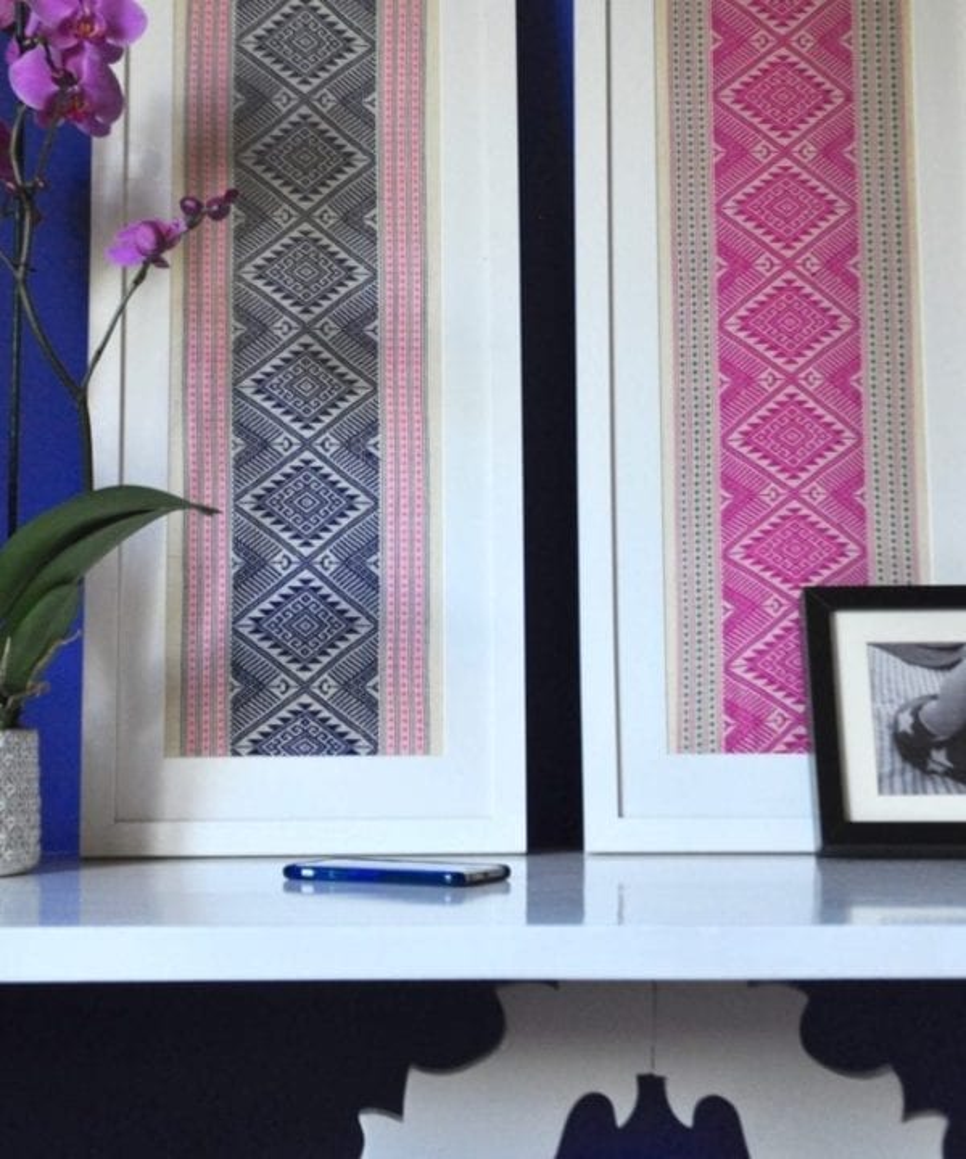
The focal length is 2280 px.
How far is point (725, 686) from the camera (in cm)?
162.6
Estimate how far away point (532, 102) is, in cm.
173.7
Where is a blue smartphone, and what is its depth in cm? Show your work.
Pixel: (396, 871)
Opposite edges: (284, 870), (509, 873)
Size in the image = √((509 − 284)² + (873 − 870)²) = 225 px
Real size ≈ 14.2 cm
Depth = focal length × real size ÷ size in the image = 2280 × 14.2 ÷ 225 = 143.9 cm
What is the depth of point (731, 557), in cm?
163.9
